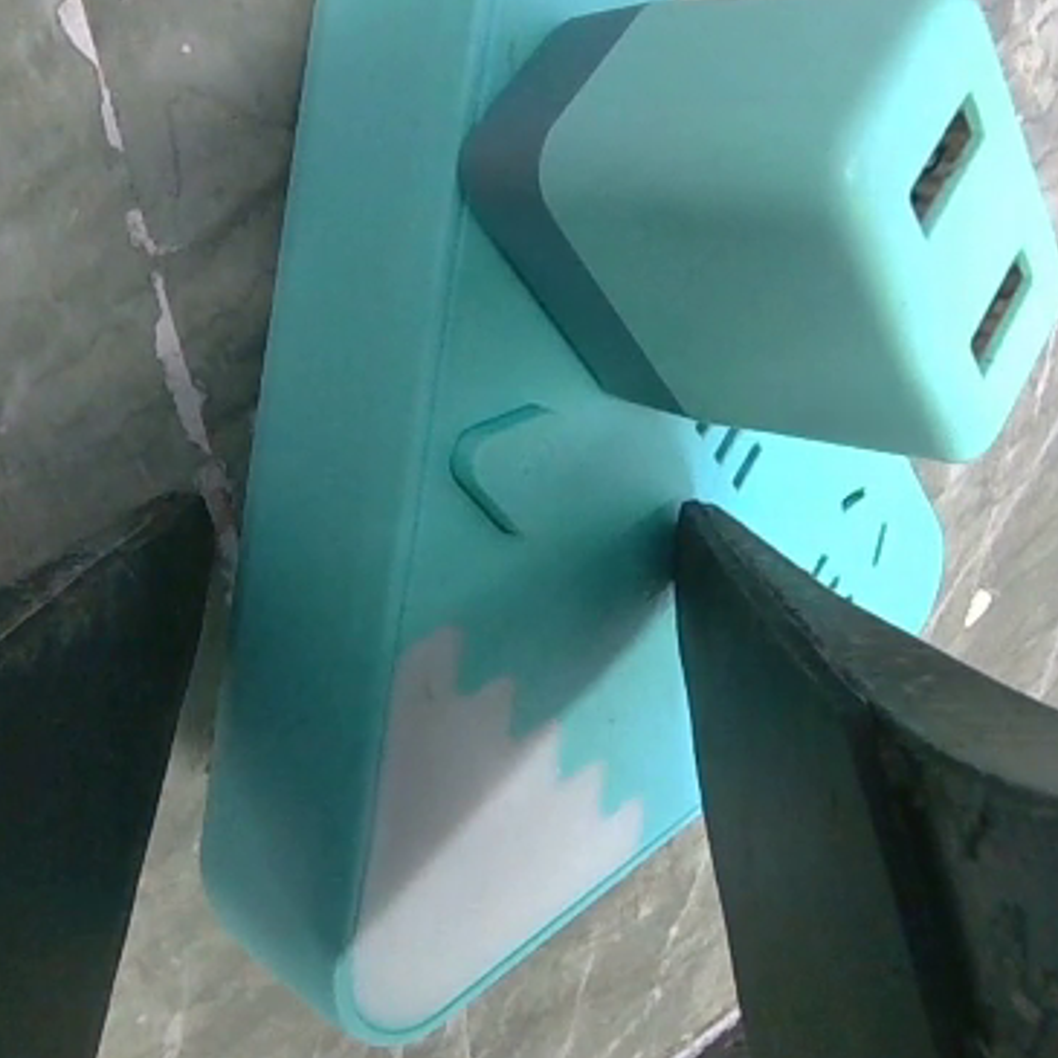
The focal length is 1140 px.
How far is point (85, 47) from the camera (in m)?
0.127
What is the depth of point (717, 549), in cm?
12.6
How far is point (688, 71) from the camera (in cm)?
10.3
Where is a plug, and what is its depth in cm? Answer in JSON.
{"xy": [766, 207], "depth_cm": 9.3}
